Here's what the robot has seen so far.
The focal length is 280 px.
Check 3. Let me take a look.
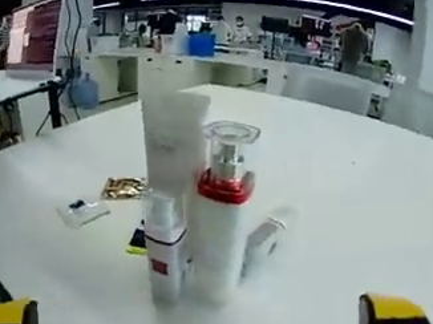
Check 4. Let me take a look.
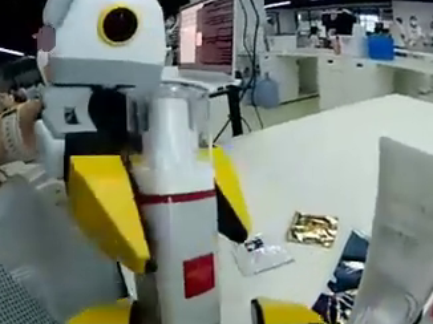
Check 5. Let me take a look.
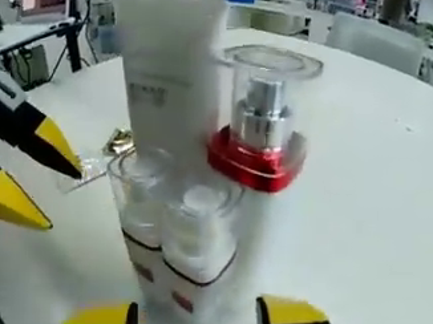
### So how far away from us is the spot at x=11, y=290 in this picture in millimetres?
167 millimeters

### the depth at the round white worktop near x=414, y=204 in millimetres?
275 millimeters

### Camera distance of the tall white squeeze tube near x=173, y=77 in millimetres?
115 millimeters

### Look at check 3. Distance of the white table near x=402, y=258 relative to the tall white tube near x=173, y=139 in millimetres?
332 millimeters

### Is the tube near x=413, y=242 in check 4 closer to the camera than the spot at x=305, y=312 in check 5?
no

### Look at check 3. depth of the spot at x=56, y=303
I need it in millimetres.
216 millimeters

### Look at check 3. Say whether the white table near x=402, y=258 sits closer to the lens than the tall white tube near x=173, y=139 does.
no

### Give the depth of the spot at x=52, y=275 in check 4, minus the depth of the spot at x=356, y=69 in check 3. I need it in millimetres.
-3006 millimeters

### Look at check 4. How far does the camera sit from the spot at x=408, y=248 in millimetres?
109 millimeters

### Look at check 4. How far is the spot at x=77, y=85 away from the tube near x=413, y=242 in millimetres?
206 millimeters

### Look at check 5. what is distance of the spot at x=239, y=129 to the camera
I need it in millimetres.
109 millimeters

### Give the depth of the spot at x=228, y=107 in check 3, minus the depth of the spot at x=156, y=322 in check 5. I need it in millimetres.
737 millimeters

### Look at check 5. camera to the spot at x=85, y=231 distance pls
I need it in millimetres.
228 millimeters

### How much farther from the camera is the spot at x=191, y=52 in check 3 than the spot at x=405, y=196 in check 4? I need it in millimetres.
2825 millimeters

